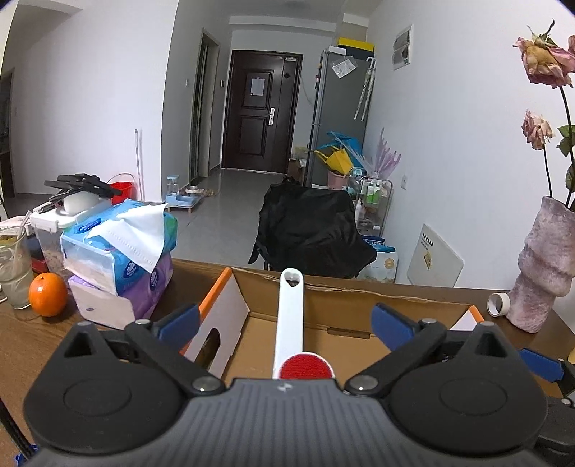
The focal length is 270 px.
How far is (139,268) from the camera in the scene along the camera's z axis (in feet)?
0.888

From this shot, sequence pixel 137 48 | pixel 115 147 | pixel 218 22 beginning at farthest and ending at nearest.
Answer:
pixel 218 22
pixel 115 147
pixel 137 48

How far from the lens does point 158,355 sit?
71 mm

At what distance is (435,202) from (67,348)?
1.469 m

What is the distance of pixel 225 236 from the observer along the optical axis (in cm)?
221.6

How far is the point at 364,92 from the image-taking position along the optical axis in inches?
95.64

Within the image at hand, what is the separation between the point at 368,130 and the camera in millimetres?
2518

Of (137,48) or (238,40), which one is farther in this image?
(238,40)

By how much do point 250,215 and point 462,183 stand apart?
2057 millimetres

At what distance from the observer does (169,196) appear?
2.535 meters

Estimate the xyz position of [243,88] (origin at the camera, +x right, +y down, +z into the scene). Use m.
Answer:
(-0.705, -2.491, 3.931)

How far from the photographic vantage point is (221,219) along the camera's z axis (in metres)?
2.518

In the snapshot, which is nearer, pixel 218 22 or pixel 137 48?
pixel 137 48

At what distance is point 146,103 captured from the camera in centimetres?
205.4

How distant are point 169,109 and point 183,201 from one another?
0.957m

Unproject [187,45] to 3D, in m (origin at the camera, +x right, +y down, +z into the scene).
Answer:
(-1.058, -2.068, 2.184)

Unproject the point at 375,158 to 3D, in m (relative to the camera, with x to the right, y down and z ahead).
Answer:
(0.791, -0.715, 2.224)

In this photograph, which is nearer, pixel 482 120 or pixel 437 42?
pixel 482 120

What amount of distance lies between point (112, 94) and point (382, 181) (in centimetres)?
261.2

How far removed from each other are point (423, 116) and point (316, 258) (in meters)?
1.087

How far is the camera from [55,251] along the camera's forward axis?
0.942 ft

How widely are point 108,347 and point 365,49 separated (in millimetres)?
3197

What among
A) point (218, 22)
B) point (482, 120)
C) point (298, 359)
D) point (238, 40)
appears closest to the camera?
point (298, 359)
